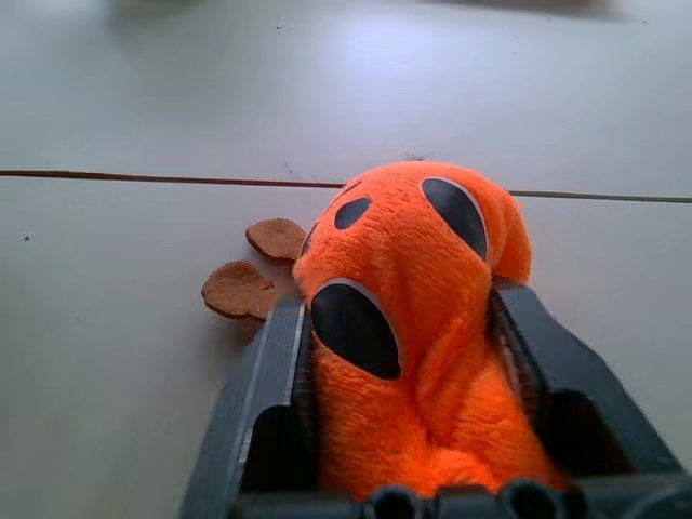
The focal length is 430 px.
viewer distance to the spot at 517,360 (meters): 0.069
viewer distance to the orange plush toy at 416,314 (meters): 0.078
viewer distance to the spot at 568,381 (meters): 0.063
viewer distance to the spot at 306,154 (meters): 0.151
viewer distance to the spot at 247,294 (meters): 0.106
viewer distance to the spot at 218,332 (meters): 0.105
